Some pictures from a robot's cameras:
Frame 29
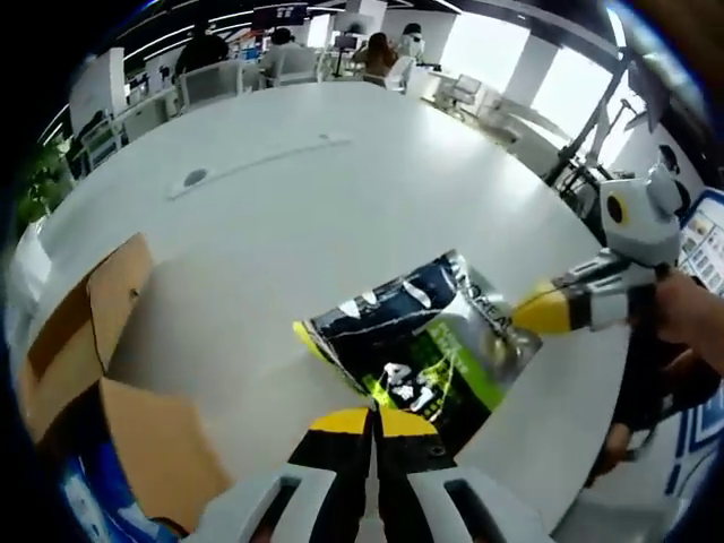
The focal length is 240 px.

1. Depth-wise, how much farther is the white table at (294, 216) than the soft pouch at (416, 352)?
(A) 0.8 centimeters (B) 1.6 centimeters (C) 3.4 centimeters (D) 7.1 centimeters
(D) 7.1 centimeters
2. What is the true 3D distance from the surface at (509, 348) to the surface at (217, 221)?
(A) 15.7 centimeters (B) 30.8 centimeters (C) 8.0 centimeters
(B) 30.8 centimeters
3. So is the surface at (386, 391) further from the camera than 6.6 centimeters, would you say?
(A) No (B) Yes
(B) Yes
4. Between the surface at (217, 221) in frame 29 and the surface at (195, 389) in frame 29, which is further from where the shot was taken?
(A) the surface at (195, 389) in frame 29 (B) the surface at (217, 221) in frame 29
(B) the surface at (217, 221) in frame 29
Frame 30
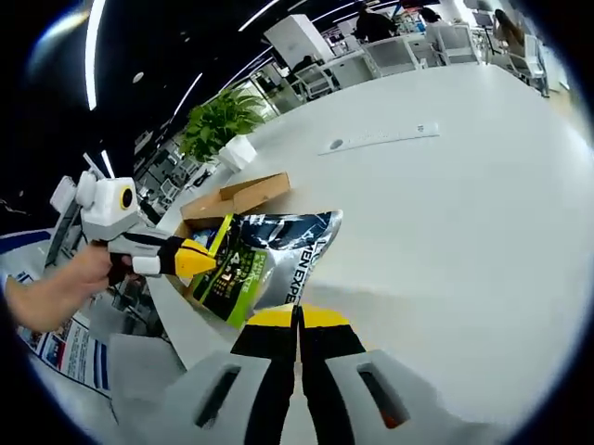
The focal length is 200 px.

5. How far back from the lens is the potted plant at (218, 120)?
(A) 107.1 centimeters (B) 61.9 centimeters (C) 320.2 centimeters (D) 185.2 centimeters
(B) 61.9 centimeters
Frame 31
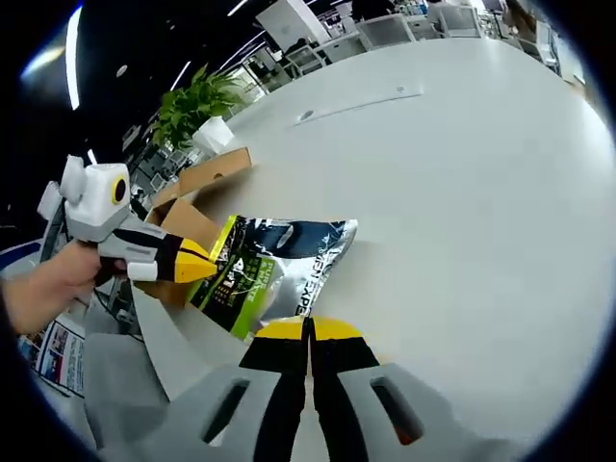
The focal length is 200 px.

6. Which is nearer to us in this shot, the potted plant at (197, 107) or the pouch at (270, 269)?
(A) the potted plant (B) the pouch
(B) the pouch
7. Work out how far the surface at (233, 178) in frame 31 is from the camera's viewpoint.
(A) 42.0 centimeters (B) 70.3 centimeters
(A) 42.0 centimeters
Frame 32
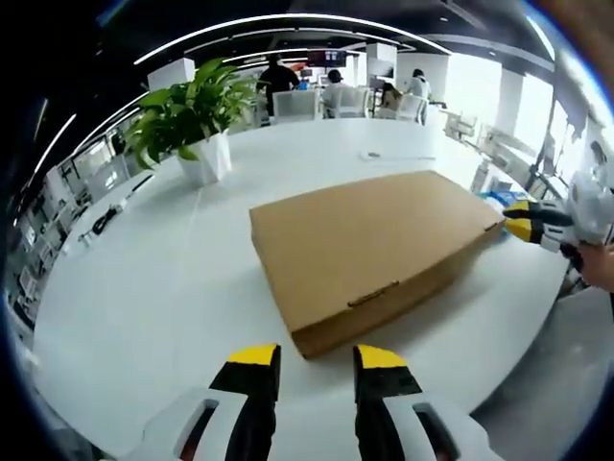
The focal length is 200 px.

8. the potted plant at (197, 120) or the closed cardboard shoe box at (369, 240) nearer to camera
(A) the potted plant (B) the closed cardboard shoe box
(B) the closed cardboard shoe box
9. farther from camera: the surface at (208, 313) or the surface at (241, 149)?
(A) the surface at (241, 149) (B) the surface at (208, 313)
(A) the surface at (241, 149)
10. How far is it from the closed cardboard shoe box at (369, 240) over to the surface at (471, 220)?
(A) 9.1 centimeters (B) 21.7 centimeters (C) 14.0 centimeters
(C) 14.0 centimeters
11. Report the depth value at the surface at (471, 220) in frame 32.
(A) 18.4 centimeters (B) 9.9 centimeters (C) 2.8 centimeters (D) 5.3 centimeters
(A) 18.4 centimeters
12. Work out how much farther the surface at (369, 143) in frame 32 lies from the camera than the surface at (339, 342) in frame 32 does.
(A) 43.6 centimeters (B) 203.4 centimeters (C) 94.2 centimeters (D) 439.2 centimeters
(A) 43.6 centimeters
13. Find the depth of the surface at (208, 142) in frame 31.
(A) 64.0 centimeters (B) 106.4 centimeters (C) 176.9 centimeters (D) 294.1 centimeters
(A) 64.0 centimeters
